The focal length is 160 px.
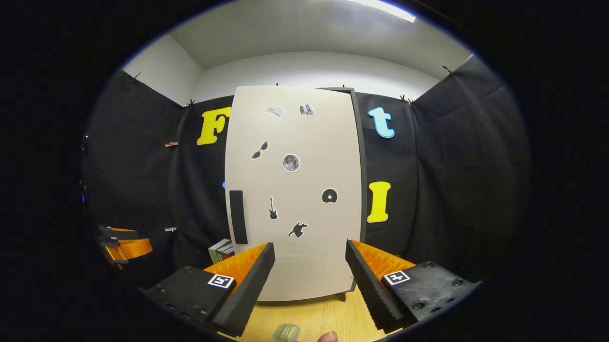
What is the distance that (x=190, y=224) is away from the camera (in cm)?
81.5

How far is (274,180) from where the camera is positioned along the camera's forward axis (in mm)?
365

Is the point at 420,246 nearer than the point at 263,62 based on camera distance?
Yes

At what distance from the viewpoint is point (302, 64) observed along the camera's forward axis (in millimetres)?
1008

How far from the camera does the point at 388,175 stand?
2.939ft

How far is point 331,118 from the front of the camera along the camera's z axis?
0.399 m

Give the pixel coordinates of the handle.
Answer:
(238, 216)

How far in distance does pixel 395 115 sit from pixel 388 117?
0.083 meters

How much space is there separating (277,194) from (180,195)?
0.938 m

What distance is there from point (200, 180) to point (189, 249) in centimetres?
63.6

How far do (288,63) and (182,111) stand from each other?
1011mm

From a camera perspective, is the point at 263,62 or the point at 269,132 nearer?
the point at 269,132

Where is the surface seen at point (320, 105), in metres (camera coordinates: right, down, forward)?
(0.044, -0.227, 0.397)

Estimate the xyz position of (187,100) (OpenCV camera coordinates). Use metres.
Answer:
(-0.988, -0.704, 0.837)

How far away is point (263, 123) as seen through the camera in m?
0.365

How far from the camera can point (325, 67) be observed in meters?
0.989

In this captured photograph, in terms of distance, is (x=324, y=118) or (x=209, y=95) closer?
(x=324, y=118)

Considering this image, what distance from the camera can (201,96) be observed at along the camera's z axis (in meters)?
0.886

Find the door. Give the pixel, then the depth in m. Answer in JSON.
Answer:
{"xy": [304, 223], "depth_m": 0.371}
